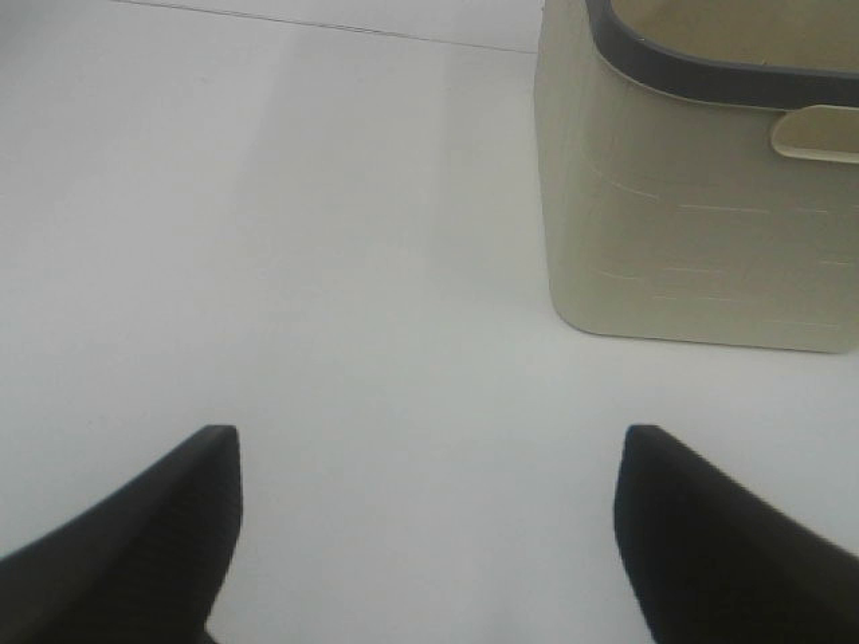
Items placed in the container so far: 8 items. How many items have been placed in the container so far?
8 items.
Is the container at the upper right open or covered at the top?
The container is open at the top.
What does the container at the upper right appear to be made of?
It appears to be plastic.
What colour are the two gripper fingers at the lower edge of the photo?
The two gripper fingers are black.
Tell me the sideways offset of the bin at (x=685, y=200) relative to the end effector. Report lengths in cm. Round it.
Right by 14 cm
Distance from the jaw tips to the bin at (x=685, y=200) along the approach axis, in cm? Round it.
~24 cm
